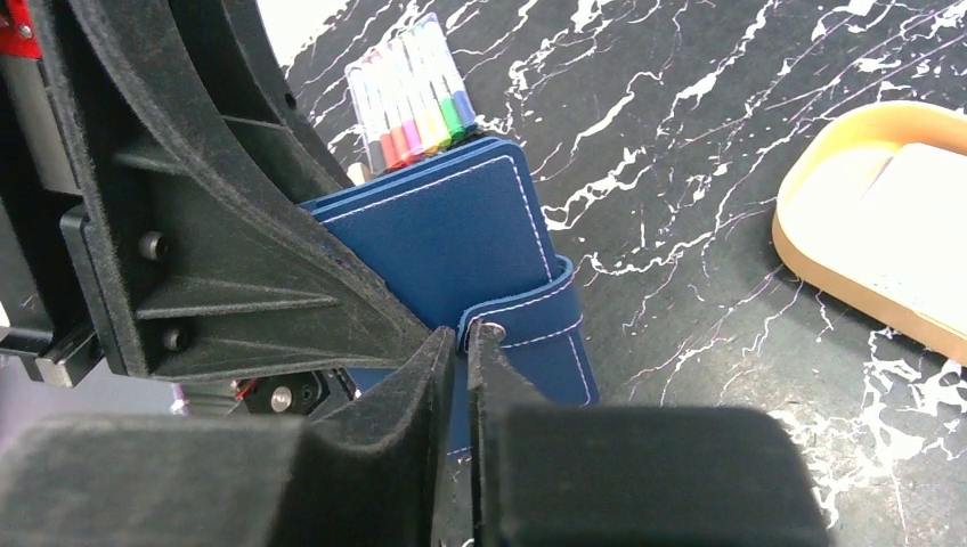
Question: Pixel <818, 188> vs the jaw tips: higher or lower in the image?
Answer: higher

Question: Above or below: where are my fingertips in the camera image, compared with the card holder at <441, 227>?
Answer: below

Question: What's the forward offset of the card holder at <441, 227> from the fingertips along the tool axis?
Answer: ~1.3 centimetres

